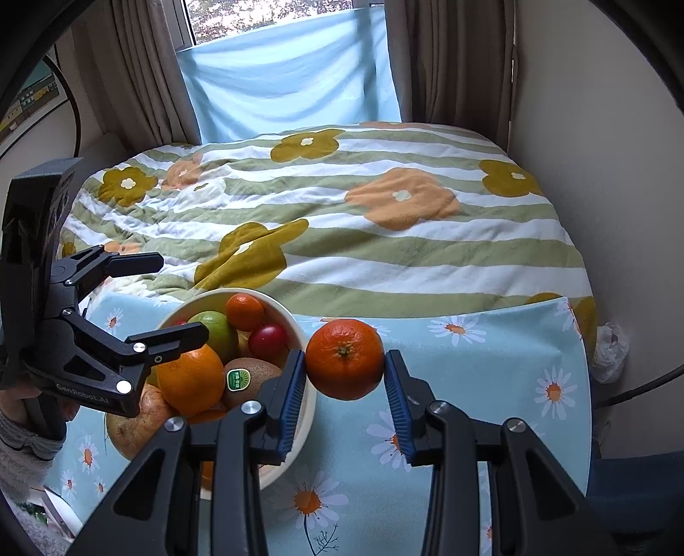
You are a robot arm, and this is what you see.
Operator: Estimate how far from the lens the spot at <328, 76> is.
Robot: The camera is 96.6 cm from the spot at <328, 76>.
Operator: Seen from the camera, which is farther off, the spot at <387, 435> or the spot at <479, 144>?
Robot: The spot at <479, 144> lies farther out.
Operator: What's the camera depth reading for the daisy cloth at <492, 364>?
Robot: That's 20.6 cm.
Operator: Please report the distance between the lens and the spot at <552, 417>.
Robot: 16.3 cm, roughly.
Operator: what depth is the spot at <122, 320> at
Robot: It's roughly 28.9 cm from the lens.
